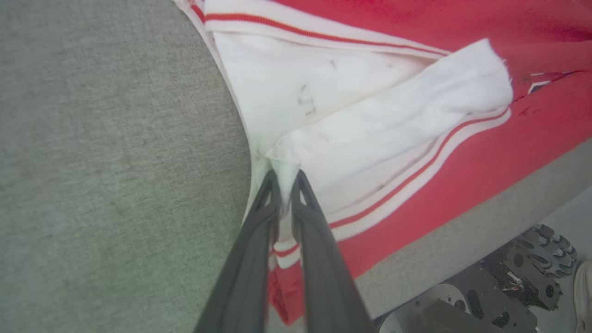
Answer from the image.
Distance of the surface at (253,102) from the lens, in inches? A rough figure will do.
Approx. 5in.
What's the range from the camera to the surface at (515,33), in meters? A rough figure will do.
Approx. 0.15m.
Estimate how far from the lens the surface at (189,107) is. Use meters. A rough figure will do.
Approx. 0.11m.
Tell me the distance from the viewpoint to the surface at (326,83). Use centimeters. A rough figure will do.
Approx. 12cm.
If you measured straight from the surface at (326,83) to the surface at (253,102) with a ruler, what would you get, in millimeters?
Approx. 41mm.
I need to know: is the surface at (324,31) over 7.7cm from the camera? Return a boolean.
True
